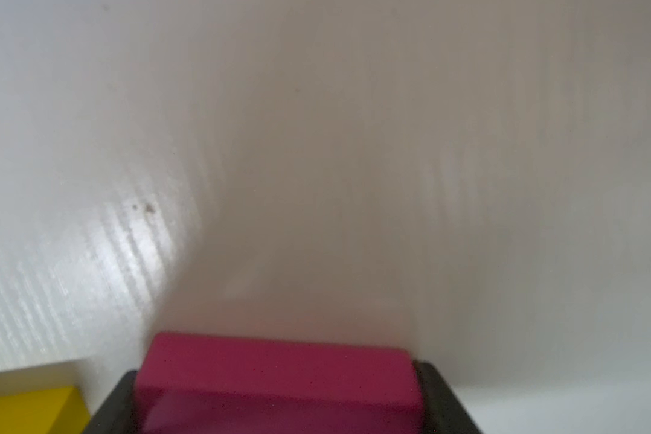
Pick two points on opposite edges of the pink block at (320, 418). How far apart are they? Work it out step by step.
Physical size ≈ 5.8 cm
Edge pixels: (136, 406), (420, 426)
Size in pixels = √((420 - 136)² + (426 - 406)²) = 285 px
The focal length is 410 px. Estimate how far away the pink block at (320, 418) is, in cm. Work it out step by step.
Distance = focal length × physical size / size in pixels = 410 × 5.8 / 285 = 8.3 cm
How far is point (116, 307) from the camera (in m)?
0.095
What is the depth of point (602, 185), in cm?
8.5
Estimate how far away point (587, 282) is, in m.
0.092
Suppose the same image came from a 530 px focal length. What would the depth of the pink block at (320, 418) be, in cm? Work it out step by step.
Distance = focal length × physical size / size in pixels = 530 × 5.8 / 285 = 10.8 cm
